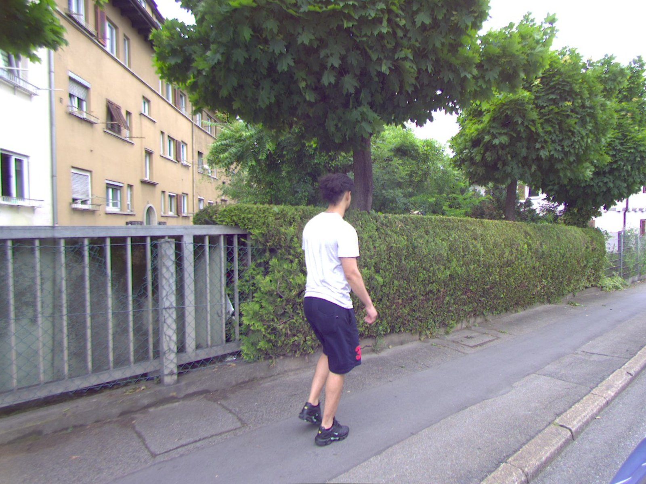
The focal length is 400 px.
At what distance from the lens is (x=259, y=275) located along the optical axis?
12.1ft

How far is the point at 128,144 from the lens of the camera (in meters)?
17.1

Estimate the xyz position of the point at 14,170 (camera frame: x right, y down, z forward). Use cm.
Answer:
(-808, -180, 1080)

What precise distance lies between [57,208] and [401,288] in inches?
467

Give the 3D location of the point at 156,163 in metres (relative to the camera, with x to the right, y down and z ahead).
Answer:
(-8.17, -3.72, 20.04)

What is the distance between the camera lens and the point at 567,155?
6.83 m

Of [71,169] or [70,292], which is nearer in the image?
[70,292]

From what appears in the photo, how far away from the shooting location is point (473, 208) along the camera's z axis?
13.1m

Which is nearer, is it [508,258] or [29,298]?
[29,298]

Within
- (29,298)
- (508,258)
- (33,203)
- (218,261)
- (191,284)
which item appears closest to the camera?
(29,298)

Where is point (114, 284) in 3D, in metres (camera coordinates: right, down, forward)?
(-1.58, 0.31, 3.11)

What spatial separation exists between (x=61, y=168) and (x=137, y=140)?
5.74 m

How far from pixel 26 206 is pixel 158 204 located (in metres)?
9.39

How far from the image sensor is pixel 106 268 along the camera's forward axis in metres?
3.03

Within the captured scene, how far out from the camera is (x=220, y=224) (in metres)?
3.48

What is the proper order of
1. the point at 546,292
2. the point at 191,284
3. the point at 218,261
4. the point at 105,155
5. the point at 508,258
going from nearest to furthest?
the point at 191,284, the point at 218,261, the point at 508,258, the point at 546,292, the point at 105,155

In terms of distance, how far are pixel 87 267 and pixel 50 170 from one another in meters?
11.3

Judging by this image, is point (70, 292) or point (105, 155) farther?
point (105, 155)

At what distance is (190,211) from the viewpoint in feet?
77.3

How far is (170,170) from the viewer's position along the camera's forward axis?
2181cm

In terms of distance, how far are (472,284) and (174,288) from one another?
426 centimetres

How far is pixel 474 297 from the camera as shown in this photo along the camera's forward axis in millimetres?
5998

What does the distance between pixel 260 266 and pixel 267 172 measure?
9630mm
